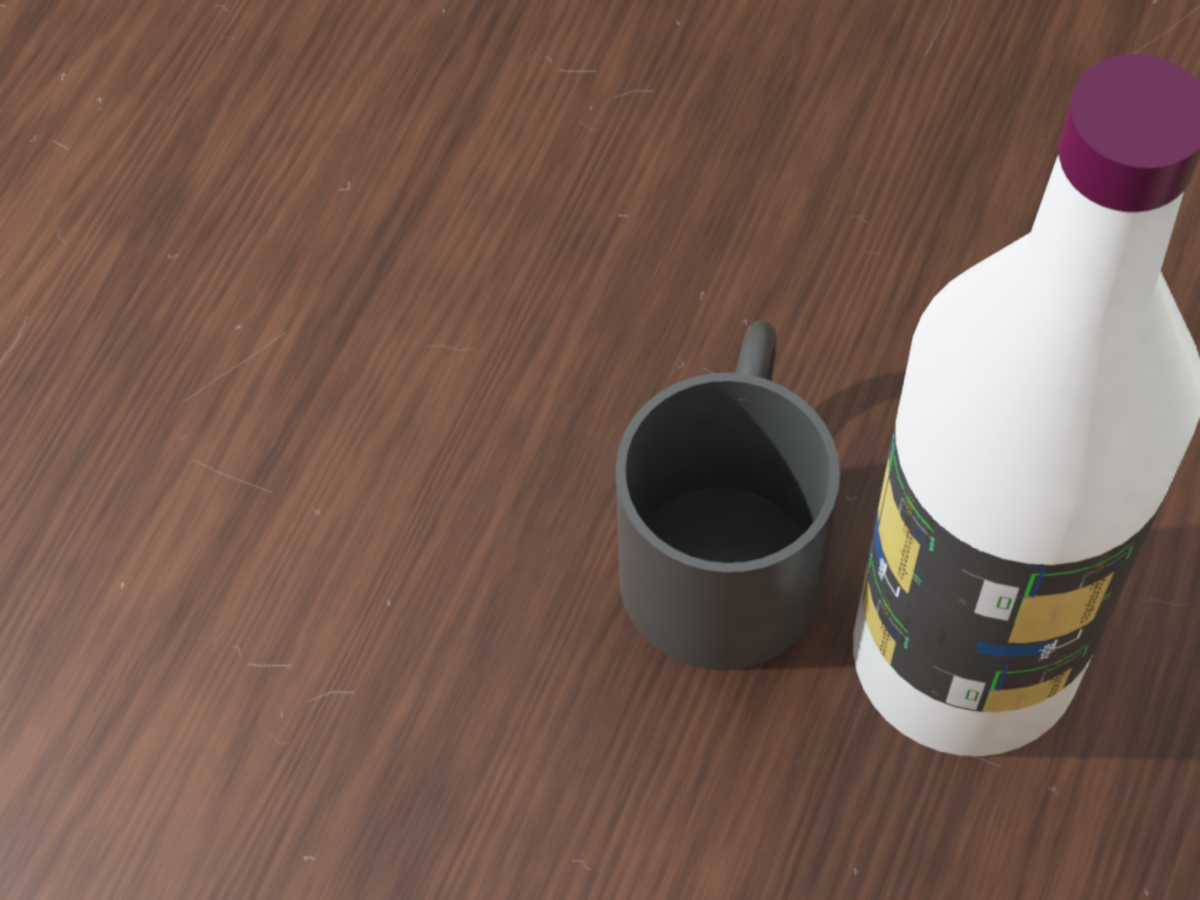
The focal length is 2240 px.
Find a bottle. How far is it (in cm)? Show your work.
Pixel: (1037, 434)
Edges: (912, 342), (1179, 462)
Span in the image = sqrt((1179 - 912)**2 + (462 - 342)**2) = 293 px
Actual span ~ 7.4 cm
Depth = focal length * actual span / span in the image = 2240 * 7.4 / 293 = 56.6 cm
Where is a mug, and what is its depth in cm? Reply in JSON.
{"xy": [725, 505], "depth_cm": 77.0}
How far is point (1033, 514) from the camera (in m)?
0.573
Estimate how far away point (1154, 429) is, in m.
0.559
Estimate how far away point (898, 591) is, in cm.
66.0
